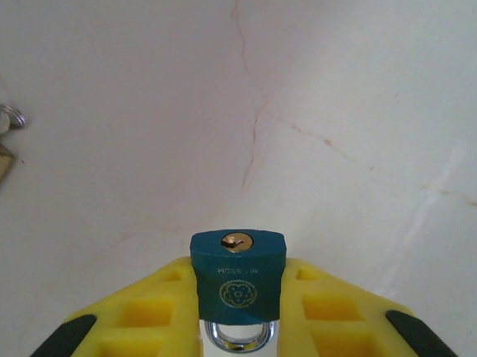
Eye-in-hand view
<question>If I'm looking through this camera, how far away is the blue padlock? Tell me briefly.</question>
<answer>The camera sees the blue padlock at a depth of 3.2 inches.</answer>
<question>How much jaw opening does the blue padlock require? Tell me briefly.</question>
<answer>From the image, the width of the blue padlock is estimated at 0.9 inches.</answer>
